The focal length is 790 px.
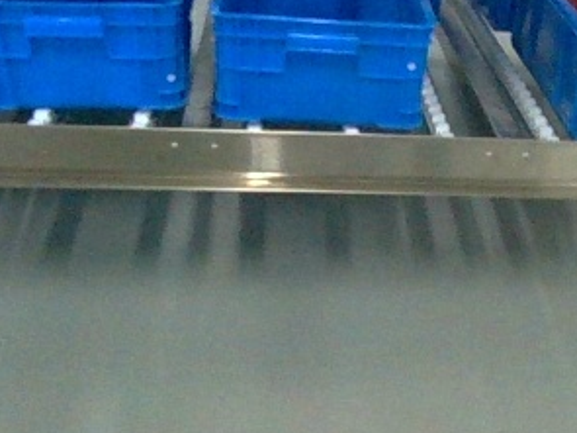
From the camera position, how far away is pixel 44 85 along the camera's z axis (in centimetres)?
124.0

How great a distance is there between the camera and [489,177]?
1.229 meters

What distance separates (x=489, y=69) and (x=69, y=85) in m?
0.778

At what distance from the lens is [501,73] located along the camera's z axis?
4.820ft

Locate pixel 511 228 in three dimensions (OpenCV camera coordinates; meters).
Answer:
(0.466, 0.026, 1.616)

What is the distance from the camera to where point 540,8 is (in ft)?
4.602

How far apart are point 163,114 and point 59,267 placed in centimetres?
39.4

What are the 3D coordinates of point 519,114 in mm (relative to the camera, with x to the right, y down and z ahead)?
(399, -174, 1354)

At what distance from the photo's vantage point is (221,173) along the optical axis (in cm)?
121.3

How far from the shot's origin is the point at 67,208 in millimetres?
1626

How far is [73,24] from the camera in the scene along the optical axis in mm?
1175

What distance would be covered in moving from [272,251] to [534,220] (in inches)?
22.32

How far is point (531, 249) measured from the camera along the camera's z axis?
1567mm

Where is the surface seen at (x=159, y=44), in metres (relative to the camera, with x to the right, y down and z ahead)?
(-0.188, -0.251, 1.212)

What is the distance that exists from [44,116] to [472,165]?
0.660 meters

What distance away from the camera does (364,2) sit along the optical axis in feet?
5.086
